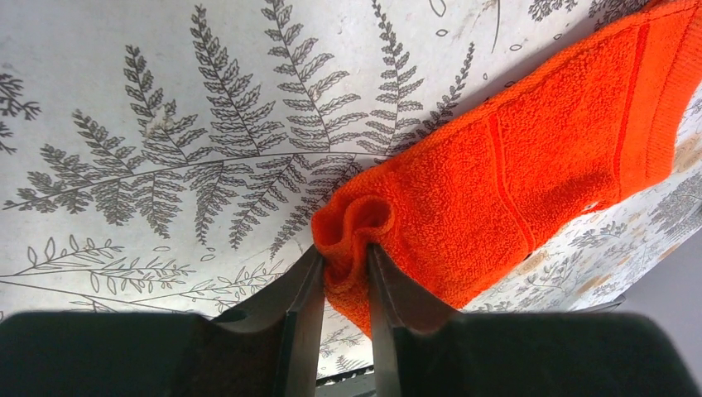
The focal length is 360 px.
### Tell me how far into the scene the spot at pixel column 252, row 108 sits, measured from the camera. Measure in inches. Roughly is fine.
4 in.

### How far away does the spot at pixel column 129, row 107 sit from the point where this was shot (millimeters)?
88 mm.

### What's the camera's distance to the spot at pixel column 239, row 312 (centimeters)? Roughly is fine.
8 cm.

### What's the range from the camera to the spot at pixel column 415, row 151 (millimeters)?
139 mm.

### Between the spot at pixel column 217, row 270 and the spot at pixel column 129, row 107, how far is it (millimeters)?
72 mm.

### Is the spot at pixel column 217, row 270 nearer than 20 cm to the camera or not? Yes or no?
Yes.

